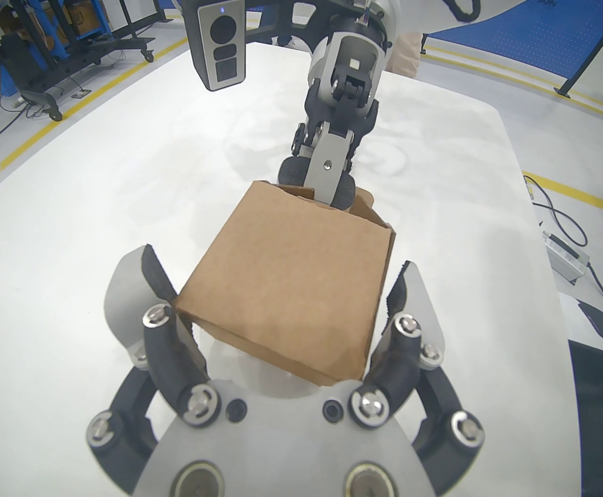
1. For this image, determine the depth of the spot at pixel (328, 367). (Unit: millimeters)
86
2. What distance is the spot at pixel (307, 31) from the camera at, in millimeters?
174
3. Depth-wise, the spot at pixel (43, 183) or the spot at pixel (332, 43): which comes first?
spot at pixel (332, 43)
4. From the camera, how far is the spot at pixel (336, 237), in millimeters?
115
